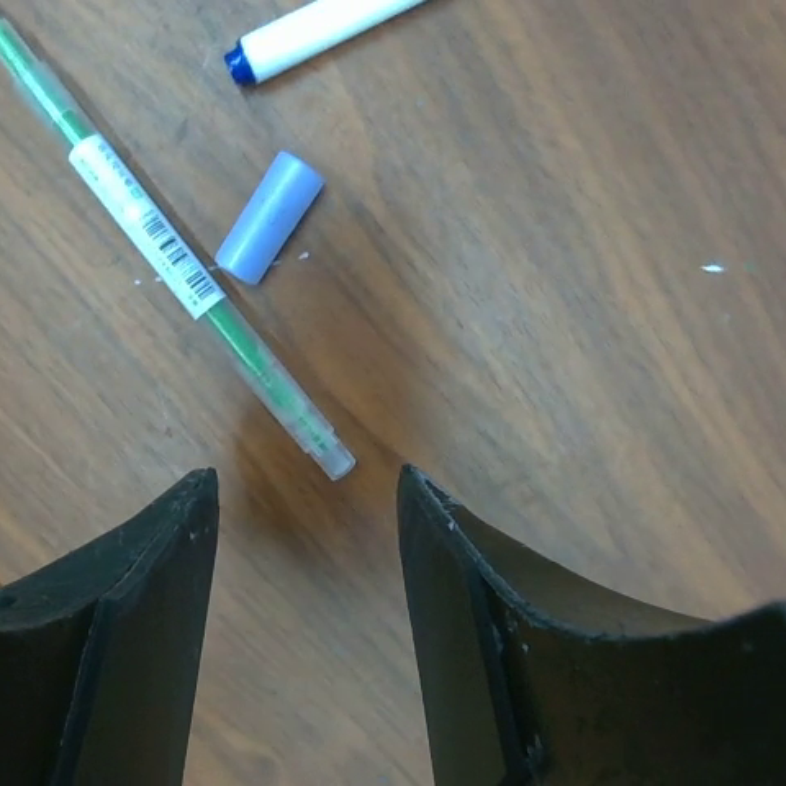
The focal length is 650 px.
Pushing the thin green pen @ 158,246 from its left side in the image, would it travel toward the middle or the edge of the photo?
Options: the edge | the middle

the middle

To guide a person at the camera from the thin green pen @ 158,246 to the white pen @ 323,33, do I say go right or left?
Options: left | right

right

